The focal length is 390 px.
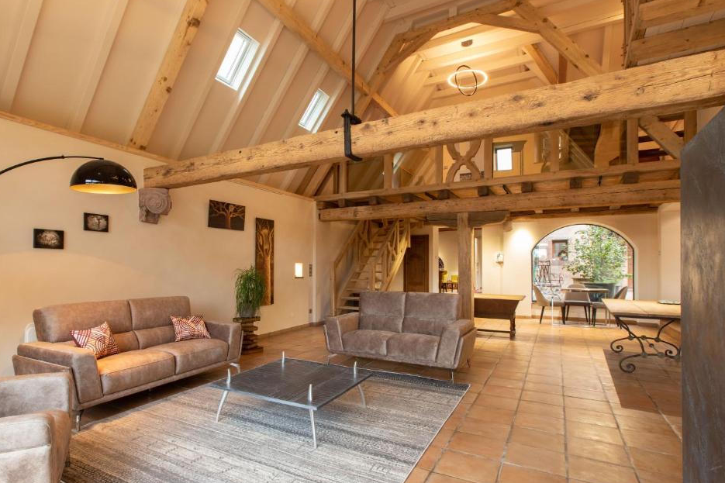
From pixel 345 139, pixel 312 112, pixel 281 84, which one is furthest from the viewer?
pixel 312 112

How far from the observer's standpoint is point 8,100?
3611 millimetres

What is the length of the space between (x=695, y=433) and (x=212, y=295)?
18.2 ft

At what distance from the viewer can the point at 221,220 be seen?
235 inches

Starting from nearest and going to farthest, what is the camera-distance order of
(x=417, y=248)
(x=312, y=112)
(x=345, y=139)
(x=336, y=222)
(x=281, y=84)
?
(x=345, y=139), (x=281, y=84), (x=312, y=112), (x=336, y=222), (x=417, y=248)

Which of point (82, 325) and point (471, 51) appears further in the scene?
point (471, 51)

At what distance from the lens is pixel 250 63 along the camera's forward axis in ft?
16.7

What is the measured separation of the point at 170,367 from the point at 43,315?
119 cm

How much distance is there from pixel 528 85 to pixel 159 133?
8.05 meters

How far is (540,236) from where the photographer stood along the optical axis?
9.54m

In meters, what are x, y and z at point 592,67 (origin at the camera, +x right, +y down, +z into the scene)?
(3.39, -2.57, 5.75)

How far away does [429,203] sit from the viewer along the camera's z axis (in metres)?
7.35

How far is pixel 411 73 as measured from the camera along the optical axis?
26.9ft

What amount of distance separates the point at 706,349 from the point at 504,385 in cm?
299

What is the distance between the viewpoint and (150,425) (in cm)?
311

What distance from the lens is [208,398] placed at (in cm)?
373

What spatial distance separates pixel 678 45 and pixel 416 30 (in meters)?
3.87

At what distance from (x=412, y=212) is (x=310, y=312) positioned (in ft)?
9.83

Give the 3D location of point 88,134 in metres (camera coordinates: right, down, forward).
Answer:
(-3.13, -1.22, 4.33)

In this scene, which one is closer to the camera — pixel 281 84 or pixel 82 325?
pixel 82 325

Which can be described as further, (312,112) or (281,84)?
(312,112)

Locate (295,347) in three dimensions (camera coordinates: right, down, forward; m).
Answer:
(-1.05, 1.67, 6.10)

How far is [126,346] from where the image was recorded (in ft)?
12.8
